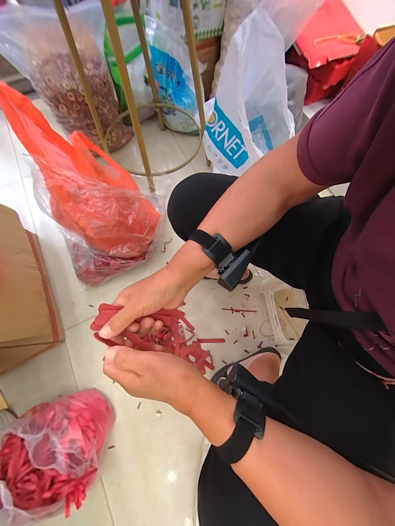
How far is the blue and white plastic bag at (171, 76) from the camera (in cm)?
86.9
